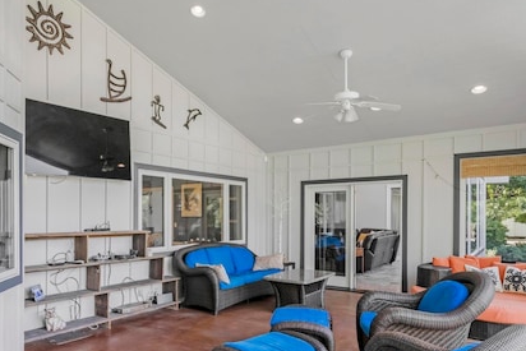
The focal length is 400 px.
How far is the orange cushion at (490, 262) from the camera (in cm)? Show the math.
Opposite edges: (478, 263), (501, 258)
True size ≈ 34.3 cm
Size in the image = sqrt((501 - 478)^2 + (263 - 258)^2) = 24 px
Distance from the camera = focal length * true size / size in the image = 400 * 34.3 / 24 = 571.7 cm
